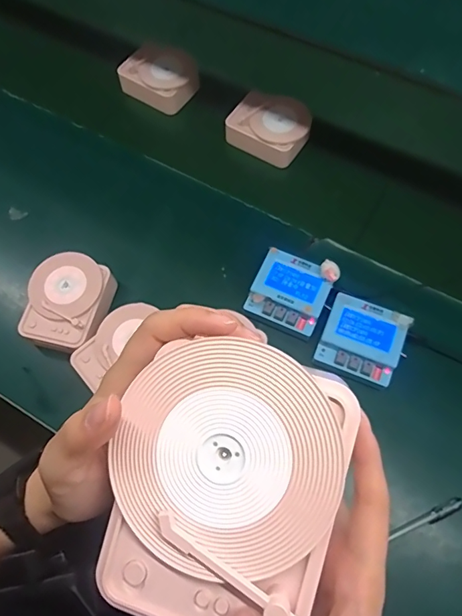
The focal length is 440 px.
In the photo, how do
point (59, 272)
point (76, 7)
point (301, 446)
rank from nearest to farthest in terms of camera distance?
1. point (301, 446)
2. point (59, 272)
3. point (76, 7)

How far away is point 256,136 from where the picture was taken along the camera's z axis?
2.432ft

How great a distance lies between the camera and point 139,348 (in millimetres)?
210

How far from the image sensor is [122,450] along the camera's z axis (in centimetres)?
19.7

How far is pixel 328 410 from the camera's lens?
0.188 m

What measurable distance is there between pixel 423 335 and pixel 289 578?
48.7 cm

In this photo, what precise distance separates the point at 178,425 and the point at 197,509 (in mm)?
37

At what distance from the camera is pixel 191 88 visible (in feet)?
2.650

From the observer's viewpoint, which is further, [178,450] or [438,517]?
[438,517]

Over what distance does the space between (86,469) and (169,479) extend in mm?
39

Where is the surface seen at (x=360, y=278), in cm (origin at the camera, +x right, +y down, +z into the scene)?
(18.9, -4.3, 64.4)

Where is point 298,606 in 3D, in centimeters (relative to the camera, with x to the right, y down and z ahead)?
(2.8, 12.5, 18.5)

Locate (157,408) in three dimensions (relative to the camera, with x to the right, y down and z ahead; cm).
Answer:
(-3.3, 4.5, 19.7)

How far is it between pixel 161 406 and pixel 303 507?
0.242ft

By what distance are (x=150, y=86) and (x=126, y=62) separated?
0.067 meters

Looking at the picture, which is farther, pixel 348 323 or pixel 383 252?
pixel 383 252

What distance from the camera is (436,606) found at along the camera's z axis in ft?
1.742

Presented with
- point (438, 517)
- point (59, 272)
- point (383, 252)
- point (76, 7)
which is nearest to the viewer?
point (438, 517)

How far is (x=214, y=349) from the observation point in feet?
0.634

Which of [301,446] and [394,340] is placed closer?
[301,446]

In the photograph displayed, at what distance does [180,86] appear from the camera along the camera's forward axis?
2.583ft

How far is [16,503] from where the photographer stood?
9.46 inches

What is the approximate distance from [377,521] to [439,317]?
0.464m
